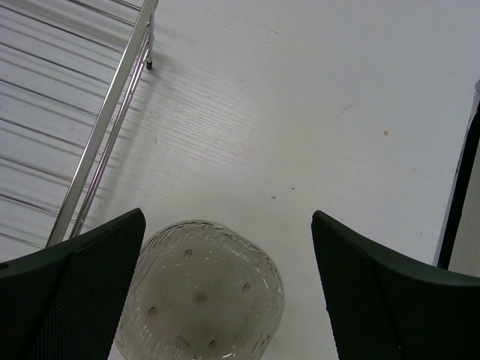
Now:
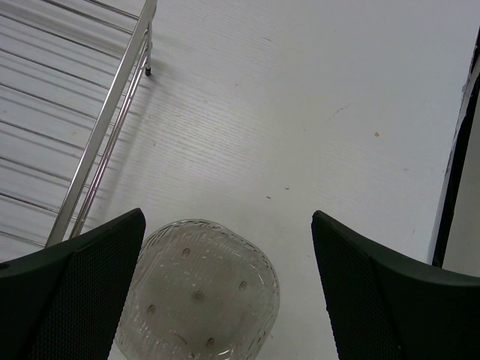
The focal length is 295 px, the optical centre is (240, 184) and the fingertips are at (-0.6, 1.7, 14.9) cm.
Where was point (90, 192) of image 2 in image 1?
[90, 191]
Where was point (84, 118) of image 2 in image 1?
[83, 114]
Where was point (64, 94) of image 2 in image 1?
[62, 89]
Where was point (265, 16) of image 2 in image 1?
[272, 7]
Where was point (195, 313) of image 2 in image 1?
[197, 315]
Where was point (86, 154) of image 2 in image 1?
[87, 152]
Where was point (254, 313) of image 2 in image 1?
[258, 315]
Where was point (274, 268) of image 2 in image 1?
[278, 271]
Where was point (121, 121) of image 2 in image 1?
[121, 118]
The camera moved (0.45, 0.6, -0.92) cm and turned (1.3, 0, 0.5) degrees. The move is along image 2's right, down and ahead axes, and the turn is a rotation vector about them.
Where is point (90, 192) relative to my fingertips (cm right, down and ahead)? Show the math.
In image 1: (90, 191)
Lens distortion: small
Corrected for the turn = (90, 191) rotated by (-1.3, 0, -0.5) degrees = (90, 199)
Shift in y = 199 - 192 = 7 px, too small to triangulate
Depth by eye ~ 24.9 cm
Right of the camera = (x - centre x) * depth / focal length = (90 - 240) * 24.9 / 295 = -12.7 cm
Down from the camera = (y - centre y) * depth / focal length = (192 - 184) * 24.9 / 295 = 0.7 cm
Offset = (right, down, depth) - fingertips = (-12.7, 0.7, 24.9) - (-0.6, 1.7, 14.9) = (-12.1, -1.0, 10.0) cm
Is that point where the fingertips would close? no
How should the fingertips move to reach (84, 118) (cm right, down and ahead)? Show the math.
In image 1: (83, 114)
Lens distortion: small
Corrected for the turn = (83, 114) rotated by (-1.3, 0, -0.5) degrees = (83, 122)
Shift in y = 122 - 118 = 4 px, too small to triangulate
Depth by eye ~ 28.8 cm
Right of the camera ~ -15.4 cm
Down from the camera ~ -6.6 cm
Offset = (right, down, depth) - fingertips = (-15.4, -6.6, 28.8) - (-0.6, 1.7, 14.9) = (-14.8, -8.3, 13.9) cm
Is that point where the fingertips would close? no
